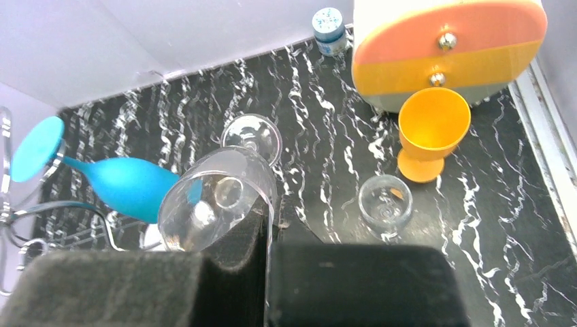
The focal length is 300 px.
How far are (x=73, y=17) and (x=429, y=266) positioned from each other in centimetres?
78.7

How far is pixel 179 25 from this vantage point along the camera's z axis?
62.9cm

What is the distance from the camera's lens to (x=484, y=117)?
0.503m

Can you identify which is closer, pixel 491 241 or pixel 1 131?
pixel 1 131

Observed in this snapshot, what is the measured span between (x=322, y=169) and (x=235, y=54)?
36.5 centimetres

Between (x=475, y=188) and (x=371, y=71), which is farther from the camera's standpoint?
(x=475, y=188)

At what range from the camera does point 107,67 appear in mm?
724

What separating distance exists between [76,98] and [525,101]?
106.1 centimetres

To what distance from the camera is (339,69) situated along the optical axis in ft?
2.030

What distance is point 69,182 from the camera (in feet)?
2.473

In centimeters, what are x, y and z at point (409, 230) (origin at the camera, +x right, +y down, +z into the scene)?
(19.8, 10.5, 48.4)

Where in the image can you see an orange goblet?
(432,133)

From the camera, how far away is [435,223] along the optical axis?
47.5 cm

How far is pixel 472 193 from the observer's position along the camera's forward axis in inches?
18.60

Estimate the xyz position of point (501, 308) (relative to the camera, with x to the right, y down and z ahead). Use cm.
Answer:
(30.4, 20.2, 41.6)

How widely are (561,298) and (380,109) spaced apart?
0.384 metres

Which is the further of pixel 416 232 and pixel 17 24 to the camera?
pixel 17 24

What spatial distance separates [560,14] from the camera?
0.469 metres
